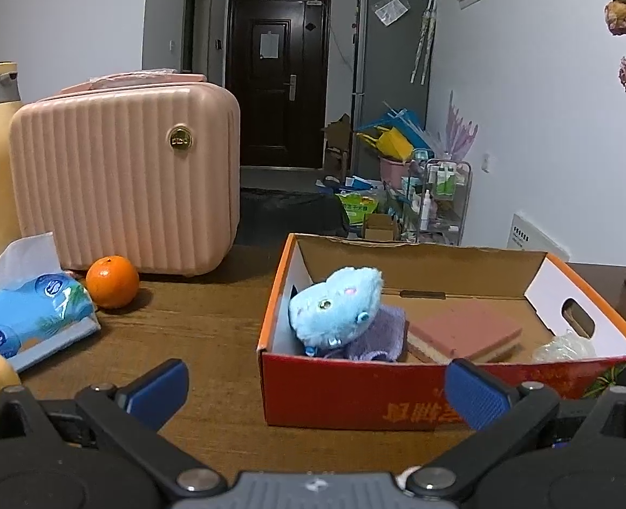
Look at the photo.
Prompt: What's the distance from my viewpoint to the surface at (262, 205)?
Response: Approx. 129.6 cm

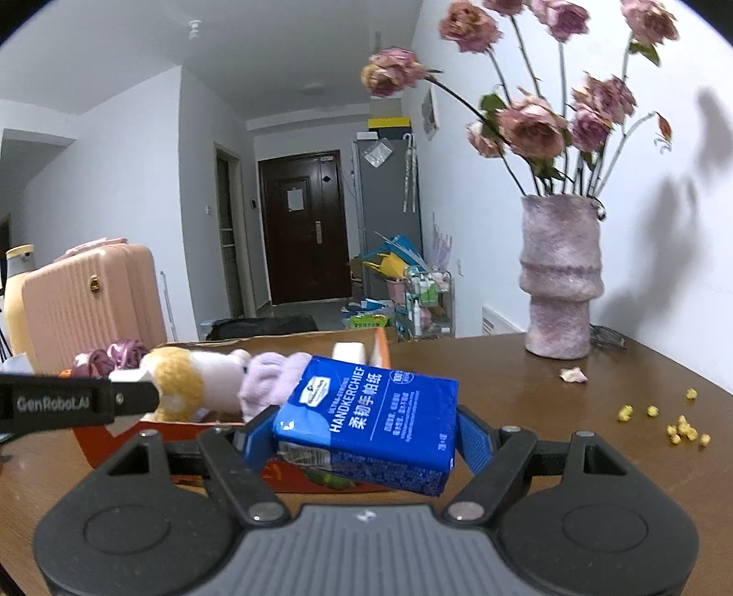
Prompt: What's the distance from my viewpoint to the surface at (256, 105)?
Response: Approx. 344.1 cm

